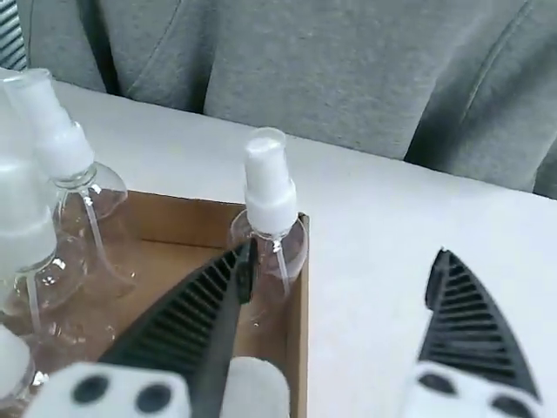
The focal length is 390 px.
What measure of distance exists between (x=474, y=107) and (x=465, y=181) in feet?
0.328

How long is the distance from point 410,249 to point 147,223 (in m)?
0.211

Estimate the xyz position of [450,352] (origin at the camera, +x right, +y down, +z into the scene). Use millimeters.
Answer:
(35, 31, 84)

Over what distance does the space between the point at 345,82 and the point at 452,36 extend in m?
0.080

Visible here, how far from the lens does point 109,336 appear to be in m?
0.250

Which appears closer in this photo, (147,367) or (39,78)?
(147,367)

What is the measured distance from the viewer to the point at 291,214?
0.180 m

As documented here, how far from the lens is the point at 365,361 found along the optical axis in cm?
26.4

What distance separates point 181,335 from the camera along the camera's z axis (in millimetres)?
92

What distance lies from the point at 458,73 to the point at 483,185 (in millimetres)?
139

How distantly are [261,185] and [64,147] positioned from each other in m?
0.090

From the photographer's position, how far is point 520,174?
0.362 metres

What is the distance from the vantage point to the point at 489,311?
0.321 ft

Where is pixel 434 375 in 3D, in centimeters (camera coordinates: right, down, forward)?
(2.9, 3.2, 7.6)

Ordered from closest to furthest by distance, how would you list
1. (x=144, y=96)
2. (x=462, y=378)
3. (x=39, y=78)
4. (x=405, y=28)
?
(x=462, y=378), (x=39, y=78), (x=405, y=28), (x=144, y=96)

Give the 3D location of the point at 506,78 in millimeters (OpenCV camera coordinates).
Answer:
(158, -94, 284)

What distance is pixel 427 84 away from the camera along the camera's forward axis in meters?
0.296

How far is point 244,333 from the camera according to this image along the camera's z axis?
26.4 cm

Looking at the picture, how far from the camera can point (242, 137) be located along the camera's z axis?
1.277 feet

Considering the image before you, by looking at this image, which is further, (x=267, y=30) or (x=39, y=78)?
(x=267, y=30)

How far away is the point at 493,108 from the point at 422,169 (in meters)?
0.099

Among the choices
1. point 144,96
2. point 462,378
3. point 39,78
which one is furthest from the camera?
point 144,96
